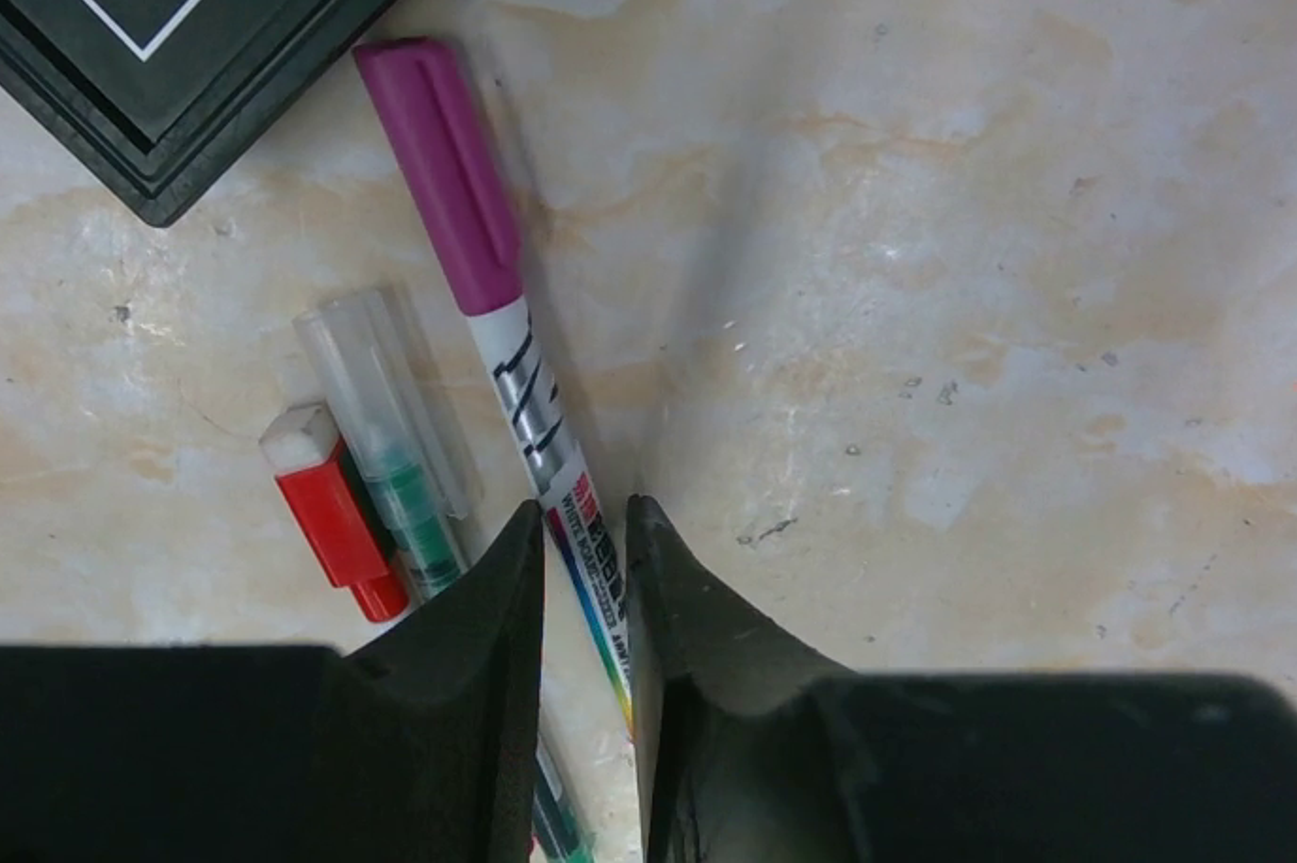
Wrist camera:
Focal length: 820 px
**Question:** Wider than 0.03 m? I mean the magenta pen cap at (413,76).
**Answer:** no

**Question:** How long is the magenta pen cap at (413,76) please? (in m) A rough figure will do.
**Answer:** approximately 0.04 m

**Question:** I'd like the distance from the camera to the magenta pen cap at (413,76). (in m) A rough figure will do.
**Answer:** approximately 0.11 m

